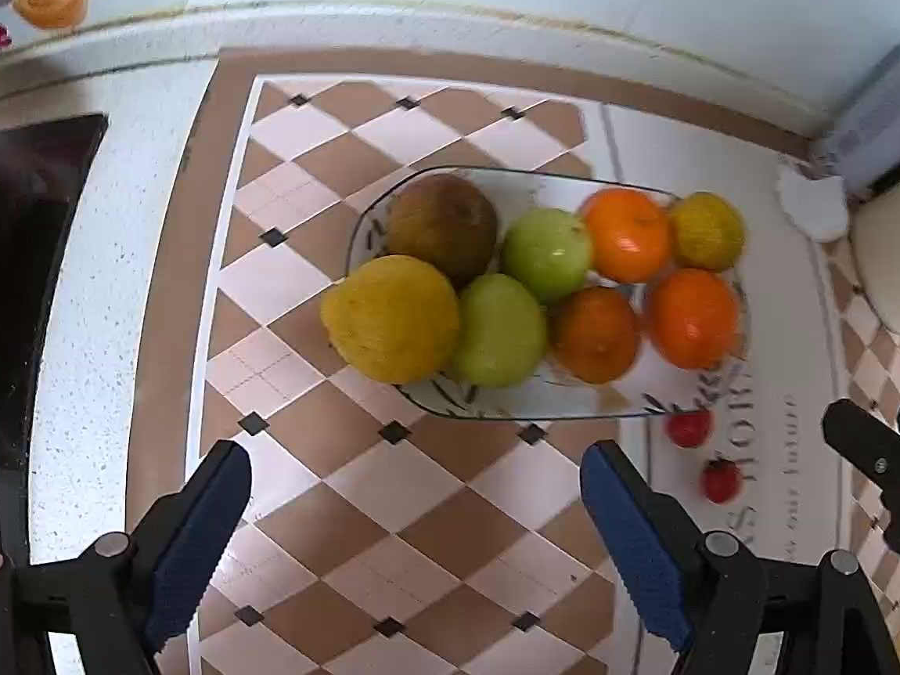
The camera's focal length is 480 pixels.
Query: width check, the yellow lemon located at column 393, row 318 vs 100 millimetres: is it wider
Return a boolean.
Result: false
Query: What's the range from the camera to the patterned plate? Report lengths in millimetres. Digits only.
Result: 277
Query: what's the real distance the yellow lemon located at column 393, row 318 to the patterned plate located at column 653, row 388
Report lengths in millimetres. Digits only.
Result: 182
